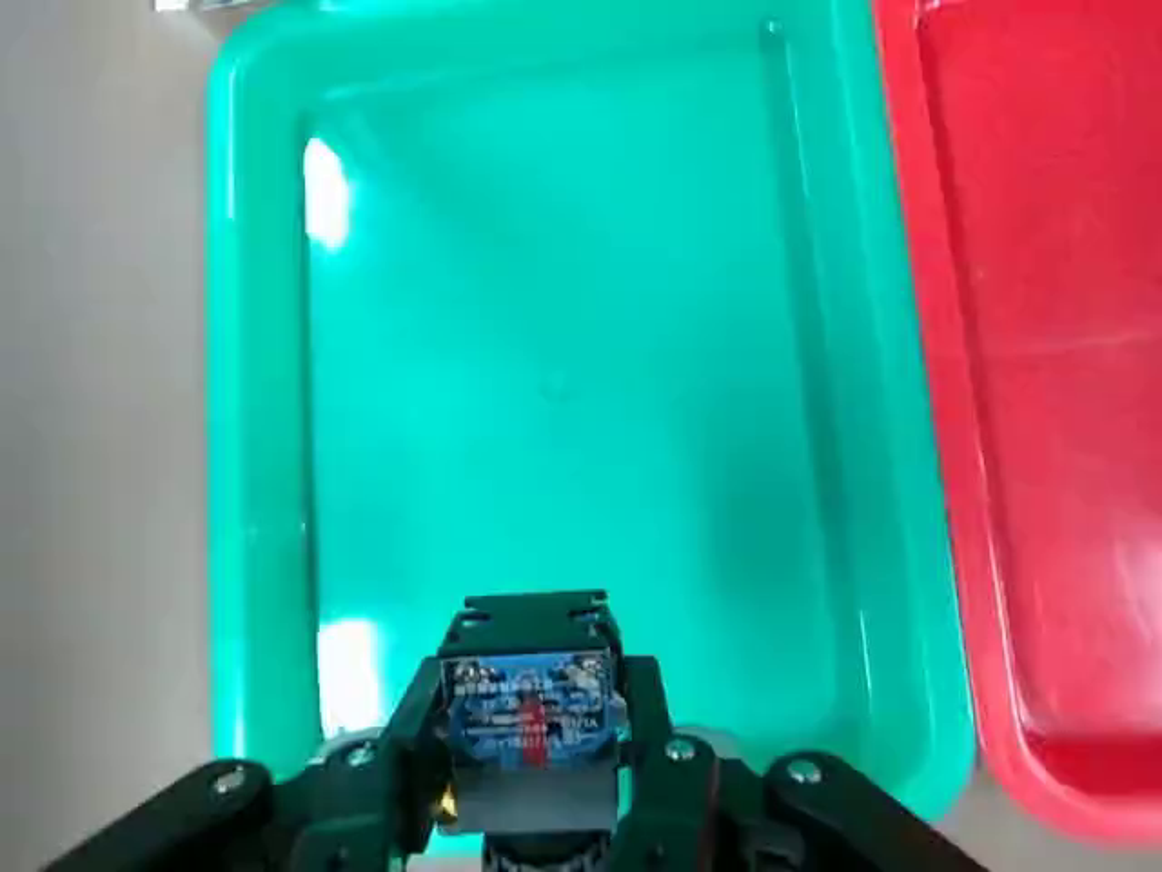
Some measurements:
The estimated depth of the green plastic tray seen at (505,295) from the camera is 11.5 in.
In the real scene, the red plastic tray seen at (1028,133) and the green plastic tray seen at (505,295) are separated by 8.5 in, point to point.
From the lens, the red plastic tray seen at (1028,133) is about 10.7 in away.
